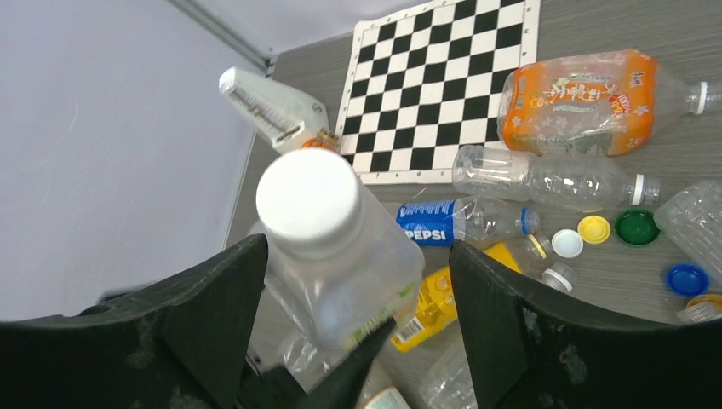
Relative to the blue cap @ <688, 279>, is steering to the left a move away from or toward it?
away from
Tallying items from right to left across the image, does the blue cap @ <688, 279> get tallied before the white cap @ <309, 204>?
yes
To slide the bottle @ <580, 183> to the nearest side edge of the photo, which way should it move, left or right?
right
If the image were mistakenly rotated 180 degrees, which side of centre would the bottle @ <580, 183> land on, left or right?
left
